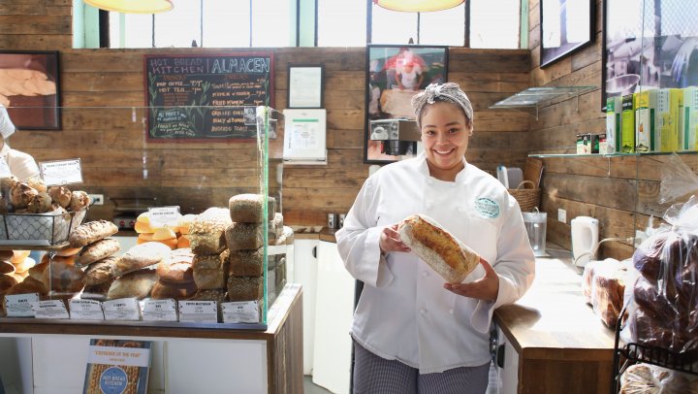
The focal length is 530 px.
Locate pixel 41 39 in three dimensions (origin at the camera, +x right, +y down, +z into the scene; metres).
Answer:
(-2.09, -1.07, 3.57)

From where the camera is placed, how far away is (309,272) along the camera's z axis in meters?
3.46

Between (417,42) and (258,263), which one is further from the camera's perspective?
(417,42)

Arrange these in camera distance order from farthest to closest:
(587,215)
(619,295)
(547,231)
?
(547,231) → (587,215) → (619,295)

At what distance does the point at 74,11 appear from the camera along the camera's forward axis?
3570mm

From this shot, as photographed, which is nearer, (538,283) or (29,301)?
(29,301)

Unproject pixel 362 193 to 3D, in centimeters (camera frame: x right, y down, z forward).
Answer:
(4, -1, 167)

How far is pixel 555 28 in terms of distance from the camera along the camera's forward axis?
2.87m

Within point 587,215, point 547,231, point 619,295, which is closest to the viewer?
point 619,295

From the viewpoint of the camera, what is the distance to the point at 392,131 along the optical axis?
2828 mm

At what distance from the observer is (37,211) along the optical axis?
1.46 metres

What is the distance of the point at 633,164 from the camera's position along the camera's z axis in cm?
201

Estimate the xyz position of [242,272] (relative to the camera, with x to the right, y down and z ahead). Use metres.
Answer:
(-0.29, 0.21, 1.44)

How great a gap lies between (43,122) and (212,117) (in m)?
0.55

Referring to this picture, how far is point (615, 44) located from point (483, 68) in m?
1.35

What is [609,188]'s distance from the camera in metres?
2.23

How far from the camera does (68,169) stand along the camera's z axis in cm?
156

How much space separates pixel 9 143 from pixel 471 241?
56.5 inches

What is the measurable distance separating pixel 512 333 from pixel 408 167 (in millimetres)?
604

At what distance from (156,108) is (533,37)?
104 inches

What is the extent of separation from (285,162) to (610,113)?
7.45 ft

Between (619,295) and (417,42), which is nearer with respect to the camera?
(619,295)

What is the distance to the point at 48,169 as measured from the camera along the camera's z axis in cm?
154
